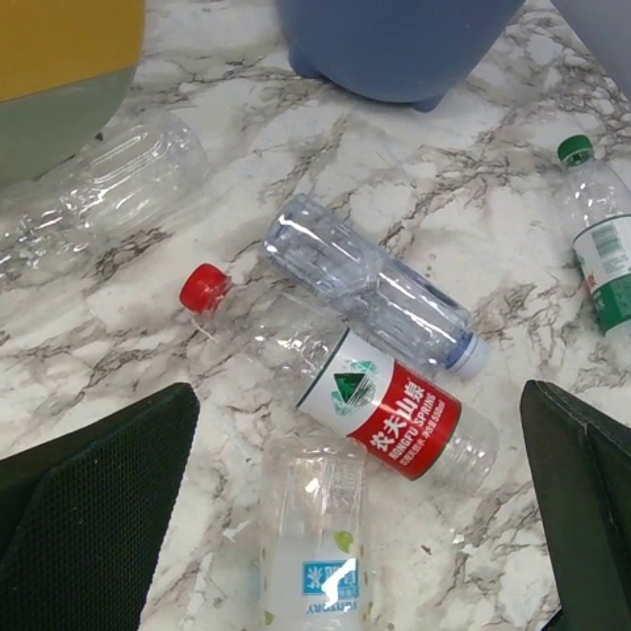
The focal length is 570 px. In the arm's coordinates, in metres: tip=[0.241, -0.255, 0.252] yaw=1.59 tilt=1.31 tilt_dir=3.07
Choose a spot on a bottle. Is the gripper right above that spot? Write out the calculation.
Bottle: pixel (316, 249)
Where the gripper would land: (243, 501)
Offset right in the picture: about 0.029 m
Offset up in the picture: about 0.166 m
Picture right, in the arm's axes = (cos(yaw), sin(yaw)) = (cos(1.59), sin(1.59)) = (-0.019, 1.000)
Picture up, in the arm's axes = (-sin(yaw), cos(yaw)) = (-1.000, -0.019)
Move = offset right * picture right + offset up * picture up = 0.029 * (-0.019, 1.000) + 0.166 * (-1.000, -0.019) = (-0.167, 0.026) m
Target = tip + move = (0.241, -0.255) + (-0.167, 0.026) = (0.074, -0.229) m
Distance to move = sqrt((-0.167)^2 + 0.026^2) = 0.169 m
Lined up (within 0.02 m)? 0.169 >= 0.02, so no
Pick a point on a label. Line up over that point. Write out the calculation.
Label: pixel (370, 400)
Where the gripper would land: (243, 501)
Offset right in the picture: about 0.064 m
Offset up in the picture: about 0.056 m
Picture right, in the arm's axes = (cos(yaw), sin(yaw)) = (cos(1.59), sin(1.59)) = (-0.019, 1.000)
Picture up, in the arm's axes = (-sin(yaw), cos(yaw)) = (-1.000, -0.019)
Move = offset right * picture right + offset up * picture up = 0.064 * (-0.019, 1.000) + 0.056 * (-1.000, -0.019) = (-0.057, 0.063) m
Target = tip + move = (0.241, -0.255) + (-0.057, 0.063) = (0.184, -0.192) m
Distance to move = sqrt((-0.057)^2 + 0.063^2) = 0.085 m
Lined up to begin with (within 0.02 m)? 0.085 >= 0.02, so no
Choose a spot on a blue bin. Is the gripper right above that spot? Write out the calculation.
Blue bin: pixel (397, 49)
Where the gripper would land: (243, 501)
Offset right in the picture: about 0.076 m
Offset up in the picture: about 0.333 m
Picture right, in the arm's axes = (cos(yaw), sin(yaw)) = (cos(1.59), sin(1.59)) = (-0.019, 1.000)
Picture up, in the arm's axes = (-sin(yaw), cos(yaw)) = (-1.000, -0.019)
Move = offset right * picture right + offset up * picture up = 0.076 * (-0.019, 1.000) + 0.333 * (-1.000, -0.019) = (-0.334, 0.070) m
Target = tip + move = (0.241, -0.255) + (-0.334, 0.070) = (-0.093, -0.185) m
Distance to move = sqrt((-0.334)^2 + 0.070^2) = 0.341 m
Lined up (within 0.02 m)? 0.341 >= 0.02, so no
